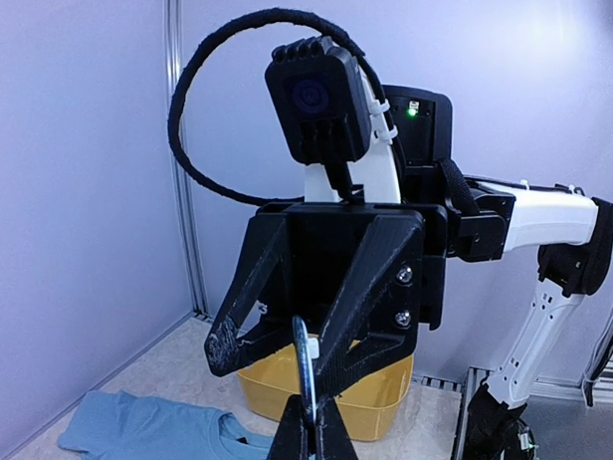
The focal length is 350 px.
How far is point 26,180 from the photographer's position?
47.5cm

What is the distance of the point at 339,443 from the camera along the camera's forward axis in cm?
6.7

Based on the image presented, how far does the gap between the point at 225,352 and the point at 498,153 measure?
0.586 meters

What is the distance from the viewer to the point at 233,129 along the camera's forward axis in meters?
0.751

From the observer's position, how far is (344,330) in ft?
0.371

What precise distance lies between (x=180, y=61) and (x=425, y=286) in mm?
805

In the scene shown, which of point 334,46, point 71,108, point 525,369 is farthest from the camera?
point 71,108

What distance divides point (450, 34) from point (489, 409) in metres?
0.610

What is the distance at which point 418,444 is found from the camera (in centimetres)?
52.1

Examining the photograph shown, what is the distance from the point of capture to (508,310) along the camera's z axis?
0.624m

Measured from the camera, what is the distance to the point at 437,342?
71.3 centimetres

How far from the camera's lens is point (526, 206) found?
26.3cm

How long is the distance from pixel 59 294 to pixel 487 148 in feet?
2.760

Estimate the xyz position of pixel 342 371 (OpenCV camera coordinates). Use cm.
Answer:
(1.3, 5.0, 11.6)

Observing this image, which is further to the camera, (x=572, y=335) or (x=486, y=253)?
(x=572, y=335)

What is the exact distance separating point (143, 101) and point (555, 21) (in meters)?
0.840

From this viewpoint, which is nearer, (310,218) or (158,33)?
(310,218)

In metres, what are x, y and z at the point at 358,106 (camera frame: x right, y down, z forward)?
(0.020, -0.048, 0.131)

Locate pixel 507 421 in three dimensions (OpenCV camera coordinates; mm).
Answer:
(297, 282, 408)

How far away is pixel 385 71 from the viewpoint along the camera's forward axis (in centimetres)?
57.8

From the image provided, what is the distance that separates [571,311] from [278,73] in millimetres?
454

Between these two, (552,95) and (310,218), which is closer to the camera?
(310,218)

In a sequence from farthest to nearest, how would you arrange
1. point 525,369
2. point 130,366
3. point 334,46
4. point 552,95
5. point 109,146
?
1. point 130,366
2. point 109,146
3. point 552,95
4. point 525,369
5. point 334,46
